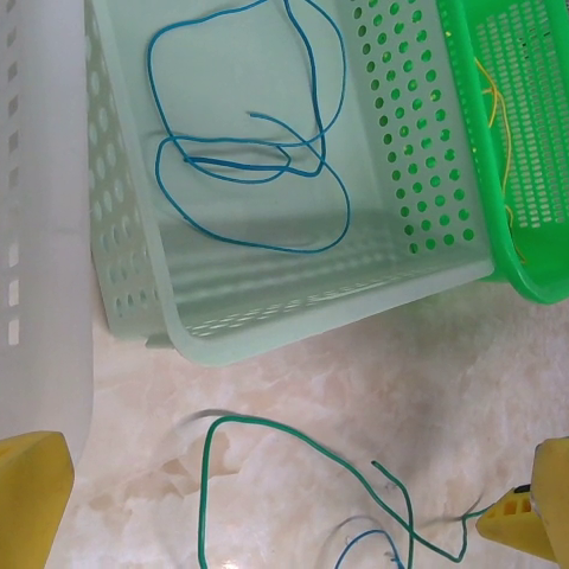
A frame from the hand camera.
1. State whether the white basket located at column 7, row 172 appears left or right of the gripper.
Left for the white basket located at column 7, row 172.
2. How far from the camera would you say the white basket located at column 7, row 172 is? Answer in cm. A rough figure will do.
Around 12 centimeters.
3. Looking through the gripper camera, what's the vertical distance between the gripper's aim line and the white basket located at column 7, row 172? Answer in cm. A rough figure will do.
Around 5 centimeters up, I think.
